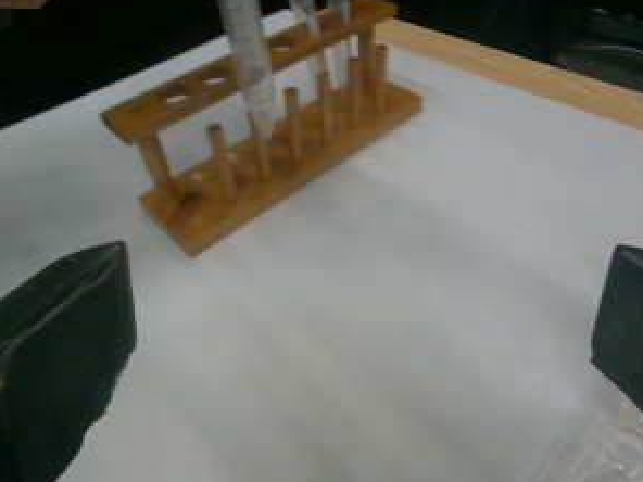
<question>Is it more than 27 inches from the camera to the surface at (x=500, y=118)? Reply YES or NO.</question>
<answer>NO</answer>
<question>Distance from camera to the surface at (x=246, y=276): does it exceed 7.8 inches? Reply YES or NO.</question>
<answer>YES</answer>
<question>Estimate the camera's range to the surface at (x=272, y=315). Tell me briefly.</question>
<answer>10.9 inches, roughly.</answer>
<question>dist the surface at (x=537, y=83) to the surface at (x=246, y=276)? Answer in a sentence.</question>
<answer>My estimate is 14.3 inches.</answer>
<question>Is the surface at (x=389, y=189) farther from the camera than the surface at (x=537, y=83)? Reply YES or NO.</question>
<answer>NO</answer>
